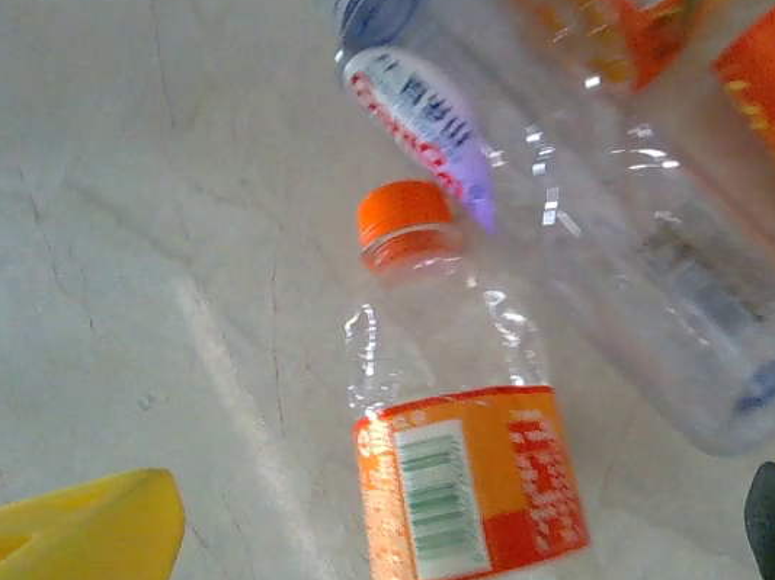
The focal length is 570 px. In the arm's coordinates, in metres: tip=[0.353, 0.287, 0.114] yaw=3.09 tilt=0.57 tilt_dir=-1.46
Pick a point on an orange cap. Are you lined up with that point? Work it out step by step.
Orange cap: at (399, 207)
Where the gripper would land: (481, 453)
Offset right in the image: about -0.026 m
Offset up in the image: about 0.066 m
Image right, in the arm's axes = (cos(yaw), sin(yaw)) = (cos(3.09), sin(3.09)) = (-0.999, 0.052)
Image up, in the arm's axes = (-sin(yaw), cos(yaw)) = (-0.052, -0.999)
Move = offset right * image right + offset up * image up = -0.026 * (-0.999, 0.052) + 0.066 * (-0.052, -0.999) = (0.023, -0.067) m
Goal = tip + move = (0.353, 0.287) + (0.023, -0.067) = (0.376, 0.220) m
Distance to move = sqrt(0.023^2 + (-0.067)^2) = 0.071 m
Lined up (within 0.02 m)? 0.071 >= 0.02, so no
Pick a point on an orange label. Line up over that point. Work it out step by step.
Orange label: at (470, 494)
Where the gripper would land: (481, 453)
Offset right in the image: about -0.003 m
Offset up in the image: about -0.009 m
Image right, in the arm's axes = (cos(yaw), sin(yaw)) = (cos(3.09), sin(3.09)) = (-0.999, 0.052)
Image up, in the arm's axes = (-sin(yaw), cos(yaw)) = (-0.052, -0.999)
Move = offset right * image right + offset up * image up = -0.003 * (-0.999, 0.052) + (-0.009) * (-0.052, -0.999) = (0.003, 0.009) m
Goal = tip + move = (0.353, 0.287) + (0.003, 0.009) = (0.356, 0.296) m
Distance to move = sqrt(0.003^2 + 0.009^2) = 0.009 m
Lined up before moving (within 0.02 m)? 0.009 < 0.02, so yes
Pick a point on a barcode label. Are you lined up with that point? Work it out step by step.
Barcode label: at (441, 506)
Where the gripper would land: (481, 453)
Offset right in the image: about -0.009 m
Offset up in the image: about -0.012 m
Image right, in the arm's axes = (cos(yaw), sin(yaw)) = (cos(3.09), sin(3.09)) = (-0.999, 0.052)
Image up, in the arm's axes = (-sin(yaw), cos(yaw)) = (-0.052, -0.999)
Move = offset right * image right + offset up * image up = -0.009 * (-0.999, 0.052) + (-0.012) * (-0.052, -0.999) = (0.010, 0.012) m
Goal = tip + move = (0.353, 0.287) + (0.010, 0.012) = (0.363, 0.299) m
Distance to move = sqrt(0.010^2 + 0.012^2) = 0.016 m
Lined up (within 0.02 m)? 0.016 < 0.02, so yes
